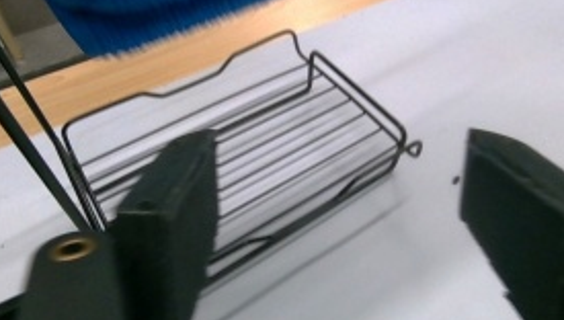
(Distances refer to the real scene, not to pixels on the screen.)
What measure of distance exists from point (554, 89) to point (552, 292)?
0.40 metres

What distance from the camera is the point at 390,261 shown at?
0.29m

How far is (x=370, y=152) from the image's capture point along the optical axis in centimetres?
35.2

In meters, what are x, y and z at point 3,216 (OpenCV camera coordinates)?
(-0.192, 0.039, 0.313)

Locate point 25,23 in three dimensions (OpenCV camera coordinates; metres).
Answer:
(-0.846, -0.451, 1.461)

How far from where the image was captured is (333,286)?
284 millimetres

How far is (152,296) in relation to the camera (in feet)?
0.23

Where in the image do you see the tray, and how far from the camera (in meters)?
(269, 136), 0.361 meters

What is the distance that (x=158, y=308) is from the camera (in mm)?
70

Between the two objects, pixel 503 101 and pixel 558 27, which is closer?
pixel 503 101

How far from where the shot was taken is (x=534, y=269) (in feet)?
0.25

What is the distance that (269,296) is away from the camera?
0.28 m

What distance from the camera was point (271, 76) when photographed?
0.41 meters

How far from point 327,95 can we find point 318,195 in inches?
4.18

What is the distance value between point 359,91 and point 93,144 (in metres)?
0.21

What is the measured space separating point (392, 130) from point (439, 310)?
0.15m

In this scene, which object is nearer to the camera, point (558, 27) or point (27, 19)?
point (558, 27)

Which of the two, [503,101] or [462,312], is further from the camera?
[503,101]
